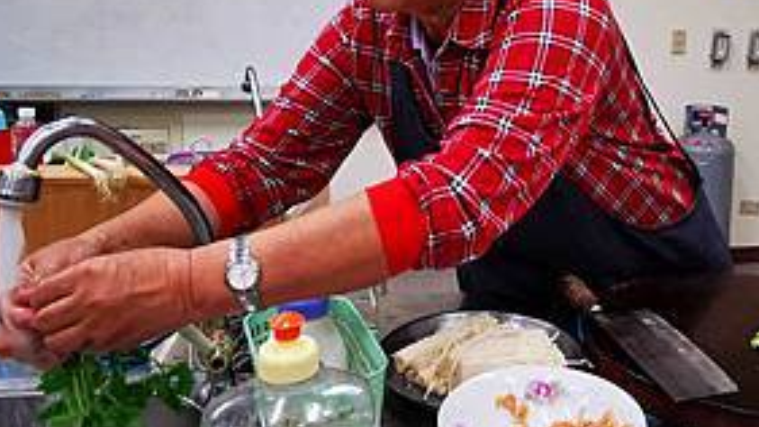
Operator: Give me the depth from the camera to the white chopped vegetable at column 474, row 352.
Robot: 83.1 cm
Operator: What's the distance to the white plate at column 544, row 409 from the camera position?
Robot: 77.2 cm
